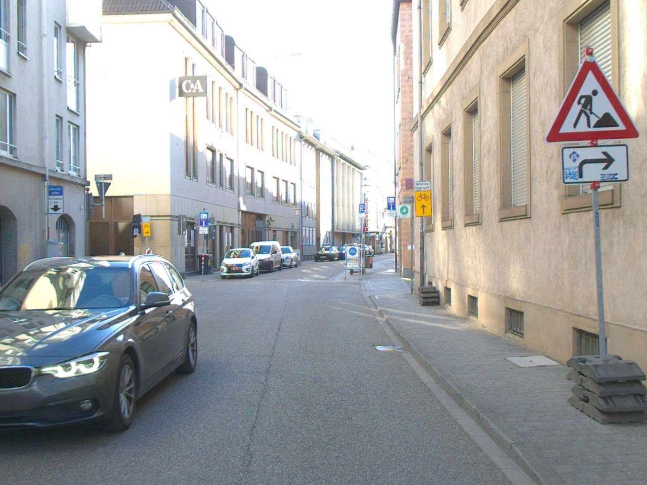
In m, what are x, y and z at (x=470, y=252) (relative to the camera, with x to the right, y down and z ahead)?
(2.92, 0.20, 14.37)

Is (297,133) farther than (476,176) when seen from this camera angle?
Yes

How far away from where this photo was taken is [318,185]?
79269 mm

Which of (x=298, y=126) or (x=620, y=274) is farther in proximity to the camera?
(x=298, y=126)

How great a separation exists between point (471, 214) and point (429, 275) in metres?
5.69

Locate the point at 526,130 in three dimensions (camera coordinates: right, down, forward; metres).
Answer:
(3.07, -1.62, 10.96)

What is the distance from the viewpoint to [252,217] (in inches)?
2168

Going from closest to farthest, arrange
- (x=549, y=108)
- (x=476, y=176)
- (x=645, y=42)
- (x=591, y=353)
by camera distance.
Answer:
(x=645, y=42), (x=591, y=353), (x=549, y=108), (x=476, y=176)

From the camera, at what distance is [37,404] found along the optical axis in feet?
19.0

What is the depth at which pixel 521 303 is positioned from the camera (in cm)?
1083

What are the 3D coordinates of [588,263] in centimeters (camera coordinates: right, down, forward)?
(302, 22, 826)

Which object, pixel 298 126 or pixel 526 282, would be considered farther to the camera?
pixel 298 126

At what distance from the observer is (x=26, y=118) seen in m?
18.7

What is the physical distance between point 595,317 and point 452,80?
29.1 feet

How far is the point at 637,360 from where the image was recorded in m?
7.06

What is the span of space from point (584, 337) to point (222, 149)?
3859 centimetres

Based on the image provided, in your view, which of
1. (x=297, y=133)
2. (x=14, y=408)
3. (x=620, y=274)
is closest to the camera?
(x=14, y=408)

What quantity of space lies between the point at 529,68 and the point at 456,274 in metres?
6.42

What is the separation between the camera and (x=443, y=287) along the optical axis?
17684 millimetres

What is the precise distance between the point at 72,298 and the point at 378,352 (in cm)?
469

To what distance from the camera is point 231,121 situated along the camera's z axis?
48010mm

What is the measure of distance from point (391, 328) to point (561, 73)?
6.74 m

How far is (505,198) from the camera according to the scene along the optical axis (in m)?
11.7
